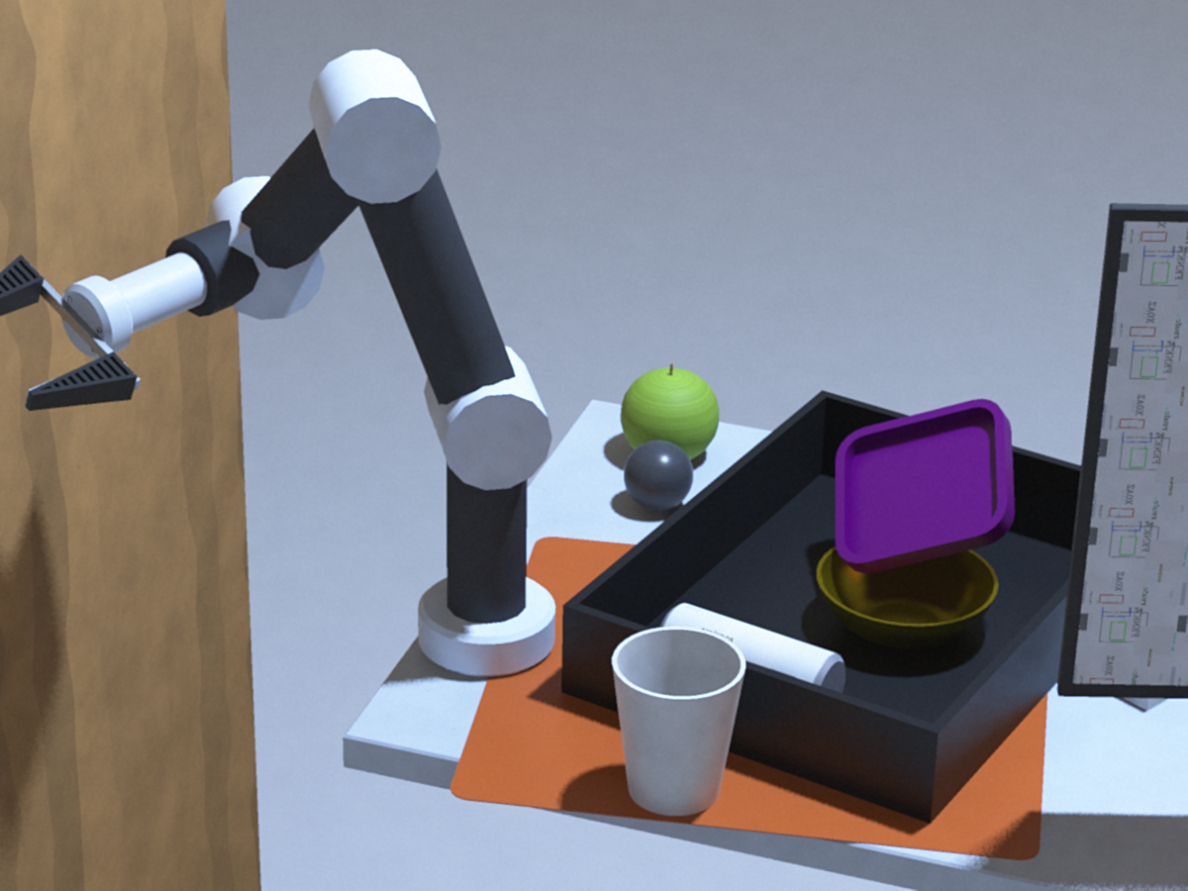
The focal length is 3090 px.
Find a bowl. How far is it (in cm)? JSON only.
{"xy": [910, 598], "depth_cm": 237.3}
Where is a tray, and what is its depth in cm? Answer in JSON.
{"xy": [924, 486], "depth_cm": 235.6}
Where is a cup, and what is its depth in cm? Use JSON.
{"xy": [676, 715], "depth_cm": 207.6}
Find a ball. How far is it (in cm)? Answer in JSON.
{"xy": [658, 475], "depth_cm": 246.5}
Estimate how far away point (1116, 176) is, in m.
5.02
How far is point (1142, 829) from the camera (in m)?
2.13
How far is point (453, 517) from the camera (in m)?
2.25
